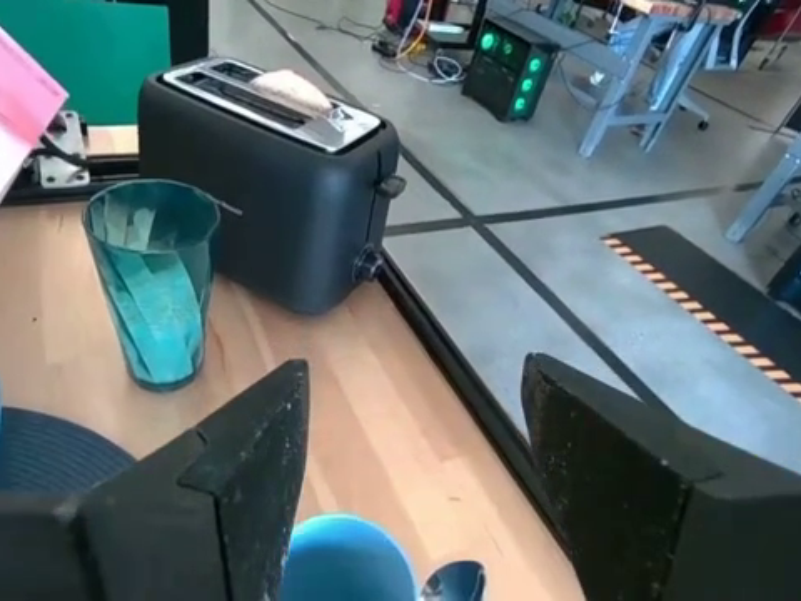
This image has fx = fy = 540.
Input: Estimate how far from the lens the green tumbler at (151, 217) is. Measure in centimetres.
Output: Roughly 41 centimetres
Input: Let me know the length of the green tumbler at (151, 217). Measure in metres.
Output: Roughly 0.17 metres
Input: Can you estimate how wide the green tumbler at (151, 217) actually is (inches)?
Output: Roughly 3 inches
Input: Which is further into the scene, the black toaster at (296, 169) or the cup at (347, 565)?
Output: The black toaster
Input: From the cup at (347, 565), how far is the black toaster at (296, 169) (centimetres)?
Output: Roughly 29 centimetres
